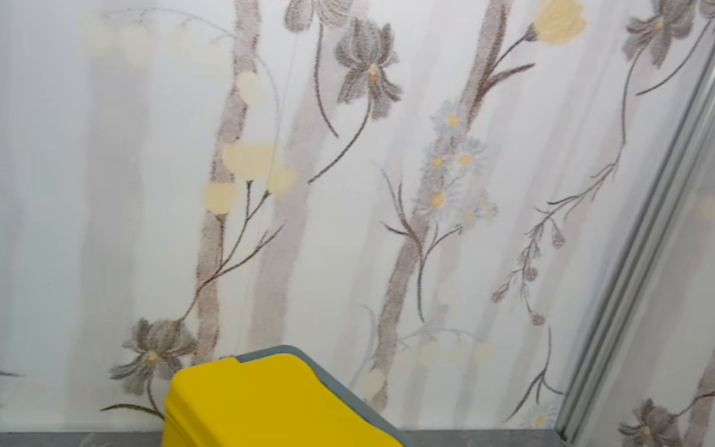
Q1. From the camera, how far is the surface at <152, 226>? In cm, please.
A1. 53.6 centimeters

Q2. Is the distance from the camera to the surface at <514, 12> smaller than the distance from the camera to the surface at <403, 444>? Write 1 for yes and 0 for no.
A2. 0

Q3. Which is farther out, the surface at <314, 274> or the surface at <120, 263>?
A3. the surface at <314, 274>

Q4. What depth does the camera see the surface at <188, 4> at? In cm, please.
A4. 49.4 centimeters

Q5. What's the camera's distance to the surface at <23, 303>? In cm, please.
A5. 50.7 centimeters

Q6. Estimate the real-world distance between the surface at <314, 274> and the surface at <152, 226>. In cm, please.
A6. 19.8 centimeters

